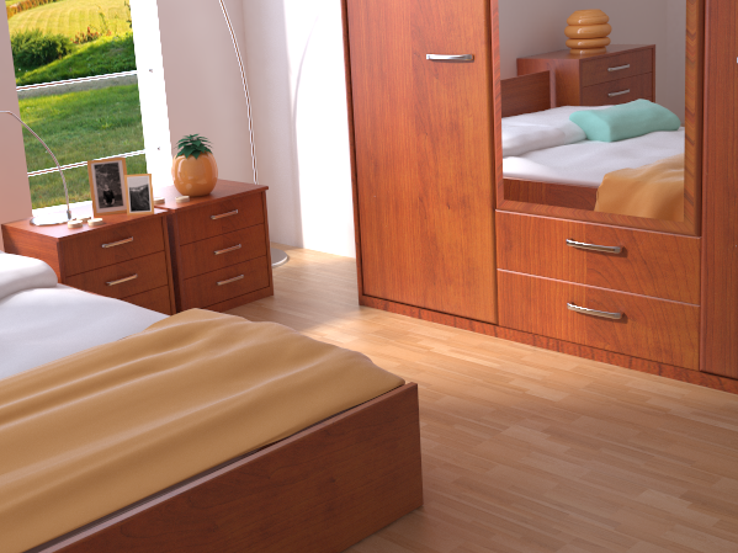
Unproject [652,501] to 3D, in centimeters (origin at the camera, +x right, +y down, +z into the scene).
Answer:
(63, 50, 251)

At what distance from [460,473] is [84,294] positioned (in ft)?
4.06

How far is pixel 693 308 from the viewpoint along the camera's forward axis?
3096mm

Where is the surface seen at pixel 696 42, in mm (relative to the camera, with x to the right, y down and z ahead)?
(851, -611, 2884)

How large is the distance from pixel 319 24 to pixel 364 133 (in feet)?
2.86

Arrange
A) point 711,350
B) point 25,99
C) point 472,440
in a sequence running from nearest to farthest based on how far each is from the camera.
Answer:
1. point 472,440
2. point 711,350
3. point 25,99

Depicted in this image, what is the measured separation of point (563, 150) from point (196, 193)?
4.51 feet

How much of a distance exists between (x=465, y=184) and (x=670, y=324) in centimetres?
79

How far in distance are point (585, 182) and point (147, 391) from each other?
1.49m

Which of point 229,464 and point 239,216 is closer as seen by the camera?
point 229,464

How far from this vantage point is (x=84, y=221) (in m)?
3.63

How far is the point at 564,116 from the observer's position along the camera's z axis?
3.21 metres

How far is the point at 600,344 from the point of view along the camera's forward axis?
333cm

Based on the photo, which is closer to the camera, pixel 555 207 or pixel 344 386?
pixel 344 386

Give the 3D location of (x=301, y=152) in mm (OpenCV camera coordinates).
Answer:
(-294, -539, 4702)

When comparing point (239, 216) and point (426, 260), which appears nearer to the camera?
point (426, 260)

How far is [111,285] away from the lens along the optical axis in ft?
11.8

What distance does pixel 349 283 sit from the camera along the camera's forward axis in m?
4.27

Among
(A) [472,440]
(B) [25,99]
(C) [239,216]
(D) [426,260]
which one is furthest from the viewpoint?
(B) [25,99]

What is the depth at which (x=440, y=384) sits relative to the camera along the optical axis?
323cm

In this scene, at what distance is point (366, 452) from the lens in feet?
7.73

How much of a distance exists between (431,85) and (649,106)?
77 centimetres

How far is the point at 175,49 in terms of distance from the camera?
177 inches
